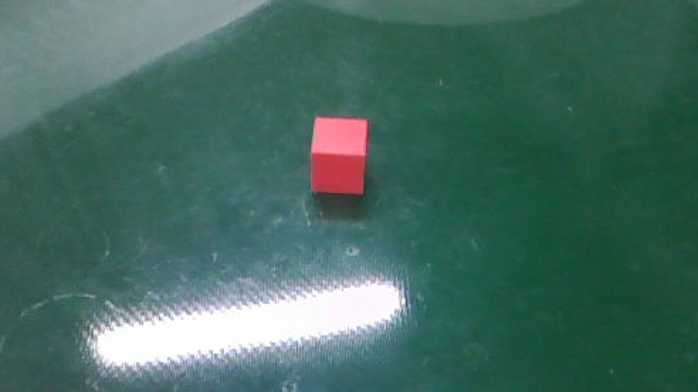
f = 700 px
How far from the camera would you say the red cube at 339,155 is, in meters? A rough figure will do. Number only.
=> 0.44
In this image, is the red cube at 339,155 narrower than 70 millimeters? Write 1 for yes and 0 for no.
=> 1
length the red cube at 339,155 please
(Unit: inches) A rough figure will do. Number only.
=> 2
